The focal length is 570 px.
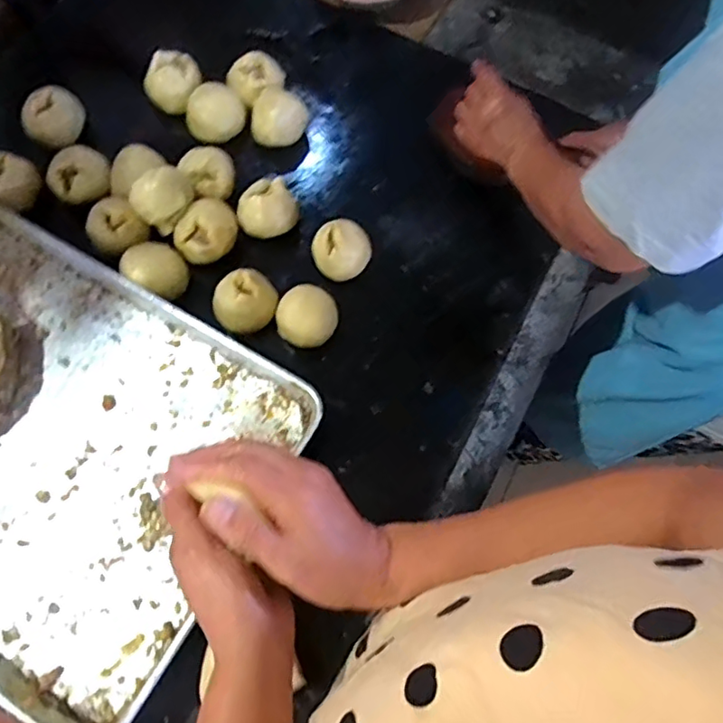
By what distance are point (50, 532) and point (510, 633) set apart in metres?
0.555

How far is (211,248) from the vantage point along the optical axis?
2.307 ft

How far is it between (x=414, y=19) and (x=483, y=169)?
36.0 cm

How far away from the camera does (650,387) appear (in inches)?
27.67

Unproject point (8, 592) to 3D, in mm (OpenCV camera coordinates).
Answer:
(-368, 241, 592)

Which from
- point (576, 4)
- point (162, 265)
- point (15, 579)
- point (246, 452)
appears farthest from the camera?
point (576, 4)

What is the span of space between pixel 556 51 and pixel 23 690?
1078mm

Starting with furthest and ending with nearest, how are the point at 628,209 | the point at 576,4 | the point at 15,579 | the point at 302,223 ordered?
the point at 576,4 > the point at 302,223 > the point at 15,579 > the point at 628,209

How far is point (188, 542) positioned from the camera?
34.6cm

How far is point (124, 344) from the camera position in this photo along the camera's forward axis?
683 millimetres

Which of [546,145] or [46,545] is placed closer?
[46,545]

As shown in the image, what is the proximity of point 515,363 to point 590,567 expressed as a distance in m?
0.485

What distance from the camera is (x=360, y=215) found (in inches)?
30.07

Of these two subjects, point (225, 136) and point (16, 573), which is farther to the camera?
point (225, 136)

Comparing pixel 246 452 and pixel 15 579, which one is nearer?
pixel 246 452

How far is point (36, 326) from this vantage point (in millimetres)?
695

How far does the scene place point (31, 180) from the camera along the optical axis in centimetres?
74.6

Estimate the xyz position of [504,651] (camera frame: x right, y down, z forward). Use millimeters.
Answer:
(59, 118, 232)

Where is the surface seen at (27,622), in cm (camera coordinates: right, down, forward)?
(-34.3, 26.7, 58.2)

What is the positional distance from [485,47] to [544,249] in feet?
1.189

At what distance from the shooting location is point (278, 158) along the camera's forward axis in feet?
2.669

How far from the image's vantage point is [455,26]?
92.3 centimetres

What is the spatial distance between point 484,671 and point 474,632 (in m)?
0.018
